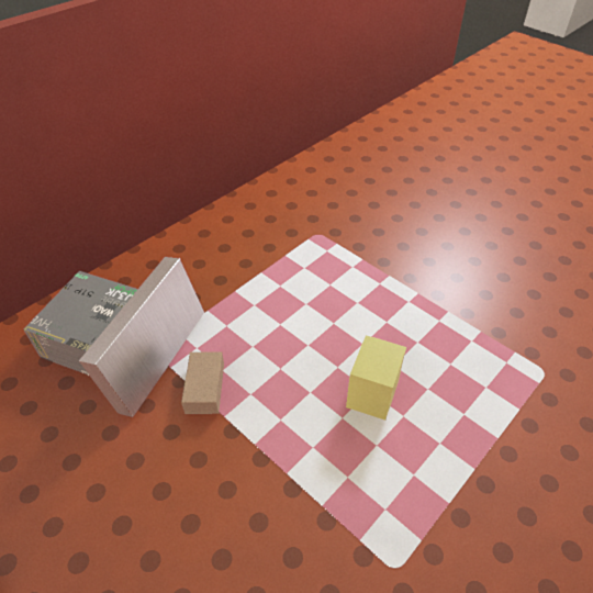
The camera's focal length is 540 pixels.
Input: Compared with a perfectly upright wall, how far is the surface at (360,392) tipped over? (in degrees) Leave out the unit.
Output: 0
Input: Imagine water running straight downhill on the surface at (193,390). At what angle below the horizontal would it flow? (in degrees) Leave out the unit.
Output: 0
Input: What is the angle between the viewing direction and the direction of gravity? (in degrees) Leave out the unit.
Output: 43
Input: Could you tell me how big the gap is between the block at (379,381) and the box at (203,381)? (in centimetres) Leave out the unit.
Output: 12.8
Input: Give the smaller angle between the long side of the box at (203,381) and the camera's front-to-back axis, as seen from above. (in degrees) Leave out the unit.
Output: 0
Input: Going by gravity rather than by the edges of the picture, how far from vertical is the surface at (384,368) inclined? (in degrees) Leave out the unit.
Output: 90
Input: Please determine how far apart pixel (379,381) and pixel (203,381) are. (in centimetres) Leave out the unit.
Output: 17.6
